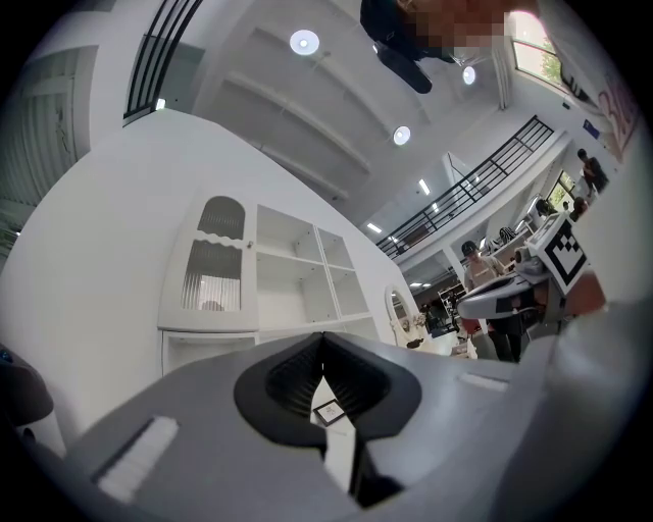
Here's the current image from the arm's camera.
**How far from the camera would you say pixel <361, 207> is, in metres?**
5.91 meters

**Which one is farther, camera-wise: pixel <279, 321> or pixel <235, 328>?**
pixel <279, 321>

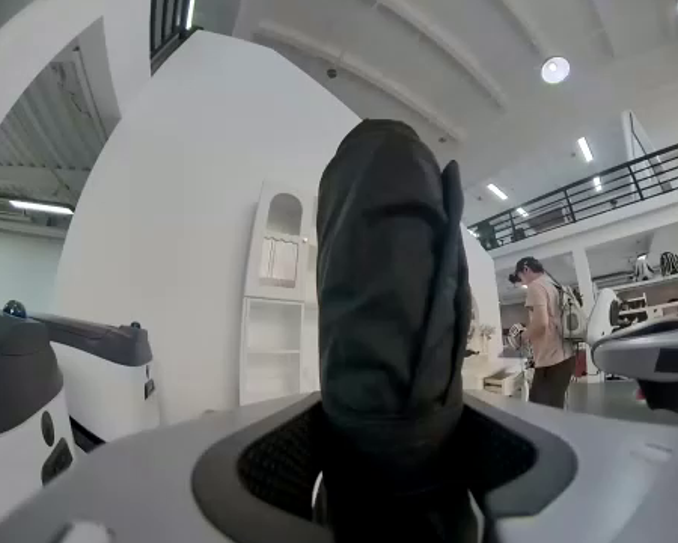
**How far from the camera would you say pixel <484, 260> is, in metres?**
2.60 meters

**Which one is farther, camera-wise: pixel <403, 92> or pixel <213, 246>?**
pixel <403, 92>

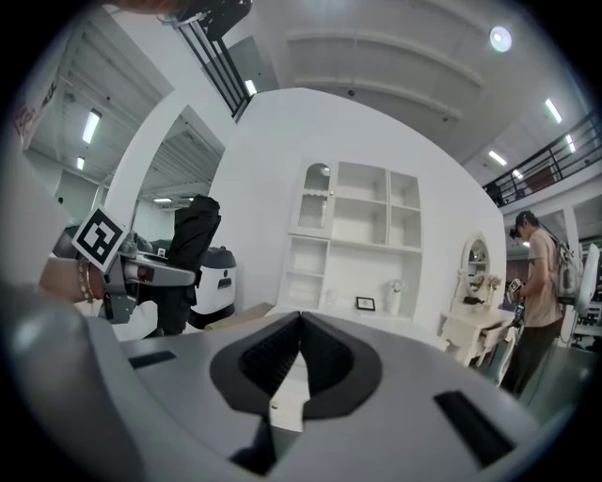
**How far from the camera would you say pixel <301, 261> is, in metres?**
1.19 meters

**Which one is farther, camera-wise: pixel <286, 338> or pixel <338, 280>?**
pixel <338, 280>

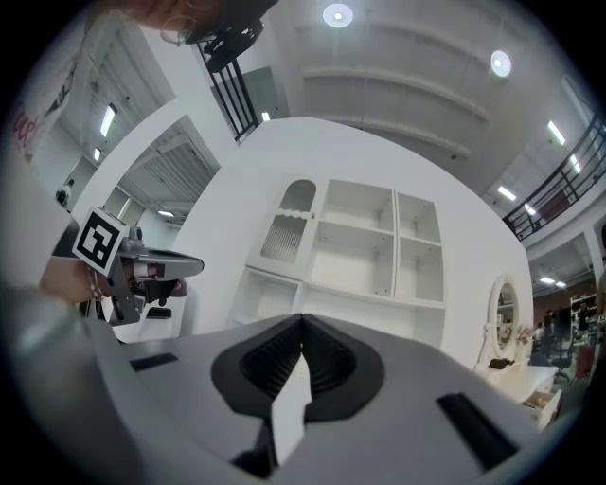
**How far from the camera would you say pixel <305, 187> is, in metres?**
0.81 meters

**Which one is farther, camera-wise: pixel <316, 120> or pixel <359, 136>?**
pixel <316, 120>

